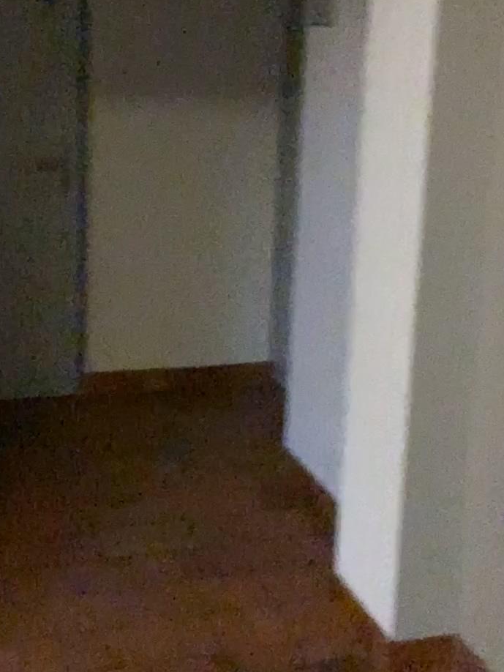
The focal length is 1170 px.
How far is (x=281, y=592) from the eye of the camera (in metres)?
3.42

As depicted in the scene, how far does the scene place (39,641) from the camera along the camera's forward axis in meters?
3.12

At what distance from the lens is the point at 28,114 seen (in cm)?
471

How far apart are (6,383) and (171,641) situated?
2.11m

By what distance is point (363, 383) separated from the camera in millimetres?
3106

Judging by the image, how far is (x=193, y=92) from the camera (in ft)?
16.0

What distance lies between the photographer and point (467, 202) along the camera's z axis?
2.77 m

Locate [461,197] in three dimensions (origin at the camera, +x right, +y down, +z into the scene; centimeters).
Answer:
(50, -33, 276)

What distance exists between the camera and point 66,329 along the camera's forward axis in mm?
4997

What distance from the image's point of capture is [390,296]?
2.89 m

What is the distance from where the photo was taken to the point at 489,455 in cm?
287

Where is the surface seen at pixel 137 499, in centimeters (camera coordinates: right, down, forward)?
(-39, 55, 402)

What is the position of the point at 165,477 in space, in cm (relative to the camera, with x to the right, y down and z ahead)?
(-31, 50, 421)
